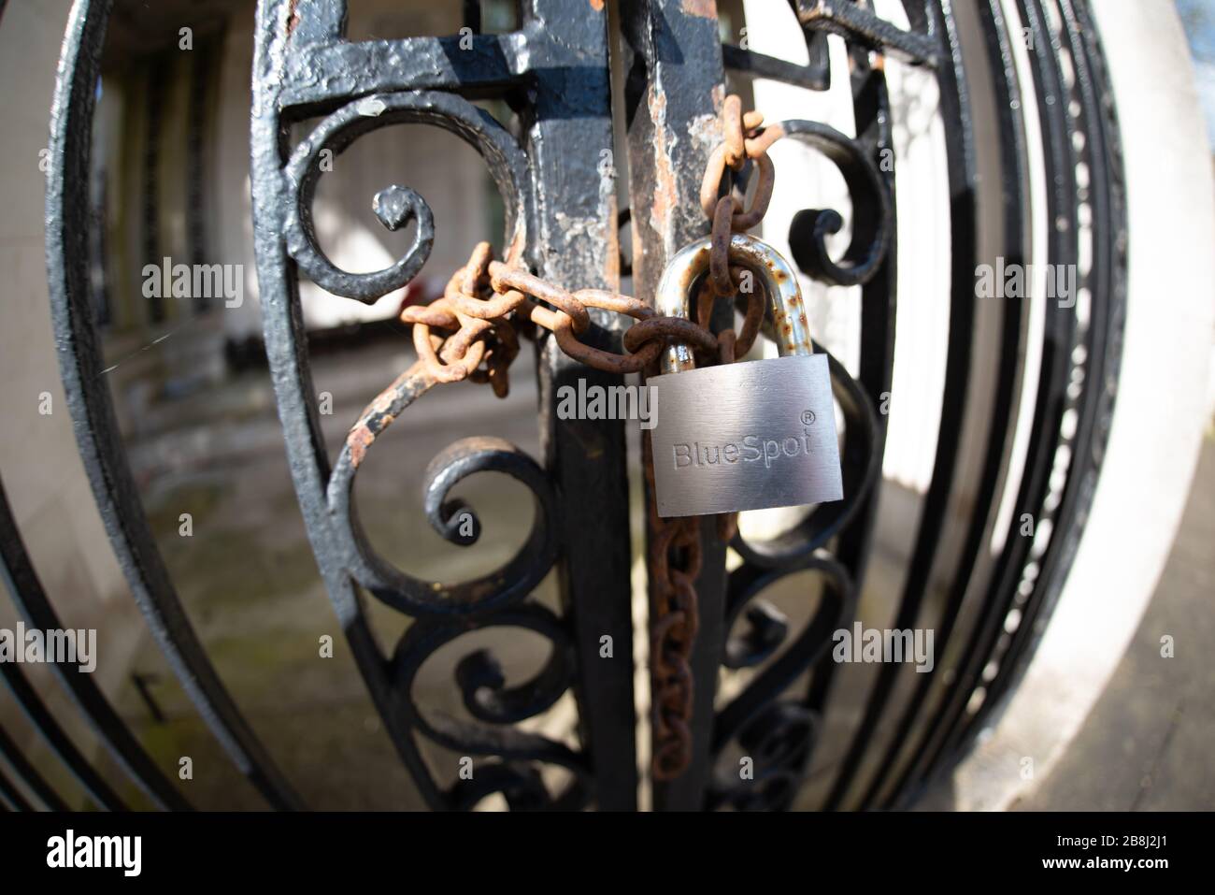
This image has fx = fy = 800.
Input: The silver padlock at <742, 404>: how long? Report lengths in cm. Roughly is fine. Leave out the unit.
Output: 8
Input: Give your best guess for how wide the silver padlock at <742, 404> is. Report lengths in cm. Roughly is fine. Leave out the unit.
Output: 5
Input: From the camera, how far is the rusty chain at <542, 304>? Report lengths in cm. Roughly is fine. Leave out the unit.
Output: 27
